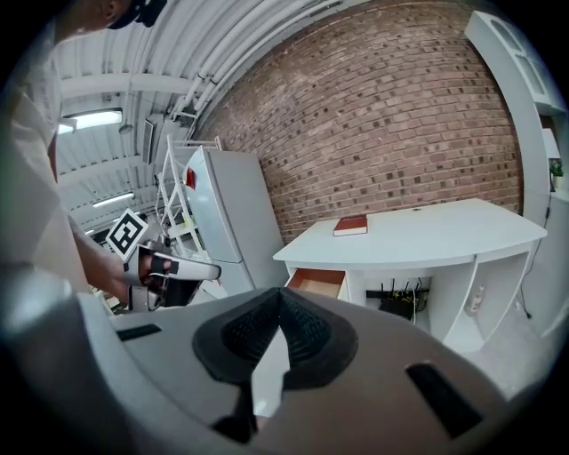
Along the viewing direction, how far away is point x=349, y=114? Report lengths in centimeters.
~72.8 cm

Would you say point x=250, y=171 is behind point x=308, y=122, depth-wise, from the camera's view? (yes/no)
yes

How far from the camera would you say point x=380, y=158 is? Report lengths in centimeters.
~72.8 cm

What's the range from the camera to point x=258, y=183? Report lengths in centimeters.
~118.7 cm

